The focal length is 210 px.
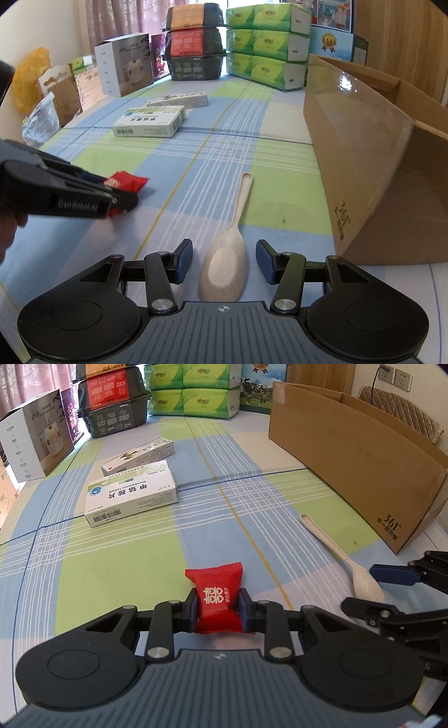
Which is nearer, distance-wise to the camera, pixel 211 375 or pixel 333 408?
pixel 333 408

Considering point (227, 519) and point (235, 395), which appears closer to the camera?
point (227, 519)

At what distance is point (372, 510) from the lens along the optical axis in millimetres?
216

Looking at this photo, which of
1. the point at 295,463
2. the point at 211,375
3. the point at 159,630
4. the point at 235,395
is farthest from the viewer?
the point at 235,395

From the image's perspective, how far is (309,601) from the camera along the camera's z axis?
16.5 centimetres

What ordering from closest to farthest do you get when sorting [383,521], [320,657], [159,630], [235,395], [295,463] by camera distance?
[320,657], [159,630], [383,521], [295,463], [235,395]

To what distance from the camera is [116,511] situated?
0.744ft

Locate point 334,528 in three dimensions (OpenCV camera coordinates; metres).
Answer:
(0.137, -0.018, 0.225)

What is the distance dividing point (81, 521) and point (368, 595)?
1.103 ft

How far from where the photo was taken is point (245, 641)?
14.5cm

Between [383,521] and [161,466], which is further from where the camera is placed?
[161,466]

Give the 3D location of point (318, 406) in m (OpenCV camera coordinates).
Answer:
(0.140, -0.195, 0.230)

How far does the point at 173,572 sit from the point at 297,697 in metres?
0.160

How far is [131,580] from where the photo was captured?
18.0 centimetres

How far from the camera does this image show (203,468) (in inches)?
11.98

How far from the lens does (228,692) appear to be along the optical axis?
4.5 centimetres

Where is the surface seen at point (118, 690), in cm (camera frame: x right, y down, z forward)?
(-2.7, 3.9, 4.0)

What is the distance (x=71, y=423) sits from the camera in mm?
378

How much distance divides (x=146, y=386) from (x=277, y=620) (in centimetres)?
64.6

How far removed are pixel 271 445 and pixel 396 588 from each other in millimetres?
325

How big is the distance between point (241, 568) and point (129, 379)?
0.510 meters

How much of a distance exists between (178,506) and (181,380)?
40.8 cm

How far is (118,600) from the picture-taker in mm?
166
